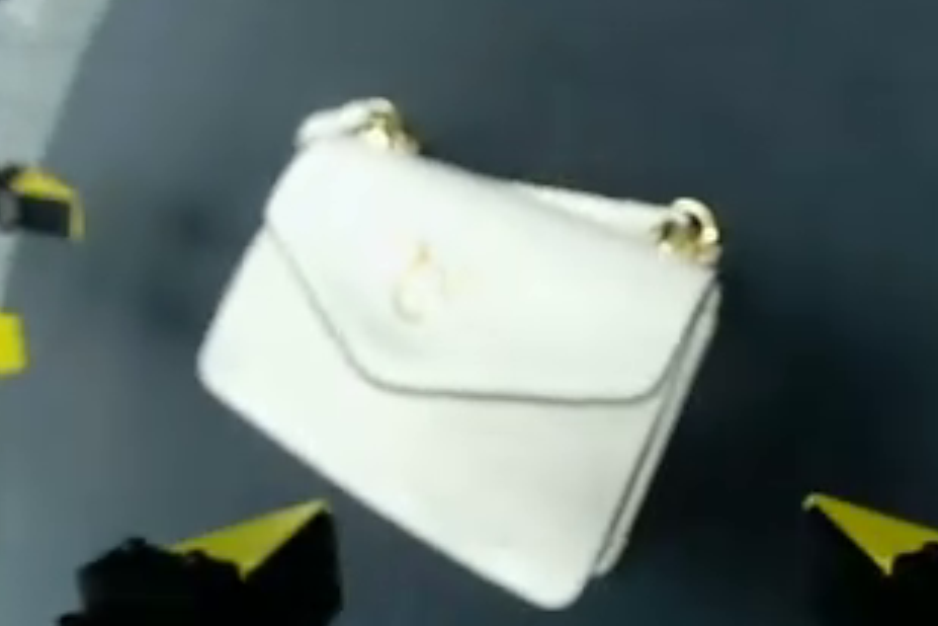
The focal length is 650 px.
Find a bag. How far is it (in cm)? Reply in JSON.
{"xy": [456, 357], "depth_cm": 22.6}
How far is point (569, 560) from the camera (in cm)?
20.2
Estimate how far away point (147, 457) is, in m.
0.354
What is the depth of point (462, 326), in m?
0.228
